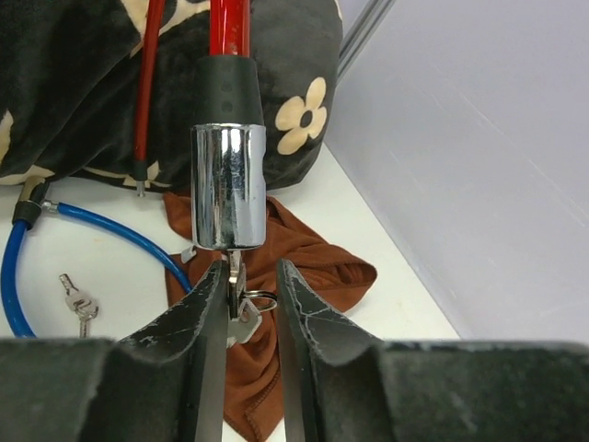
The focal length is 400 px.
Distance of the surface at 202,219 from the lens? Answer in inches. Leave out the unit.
5.0
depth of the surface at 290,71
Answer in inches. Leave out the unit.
19.3
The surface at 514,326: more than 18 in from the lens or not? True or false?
true
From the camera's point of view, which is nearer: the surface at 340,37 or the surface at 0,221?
surface at 0,221
